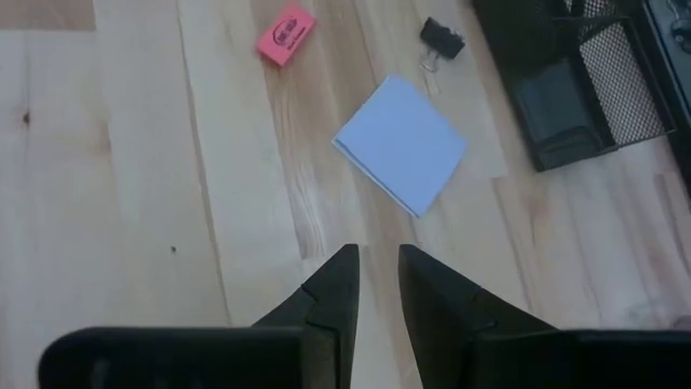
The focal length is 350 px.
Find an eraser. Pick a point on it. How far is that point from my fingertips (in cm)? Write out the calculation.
Where the fingertips would meet: at (380, 255), depth ≈ 10.9 cm
Eraser: at (279, 42), depth ≈ 22.1 cm
Forward = object depth - fingertip depth = 22.1 - 10.9 = 11.2 cm
Right of the fingertips ≈ -5.3 cm
Down from the fingertips ≈ -11.5 cm
Distance = √(forward² + right² + down²) = √(11.2² + (-5.3)² + (-11.5)²) = 16.9 cm
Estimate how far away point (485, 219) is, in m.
0.26
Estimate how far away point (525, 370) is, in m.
0.04
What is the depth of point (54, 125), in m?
0.17
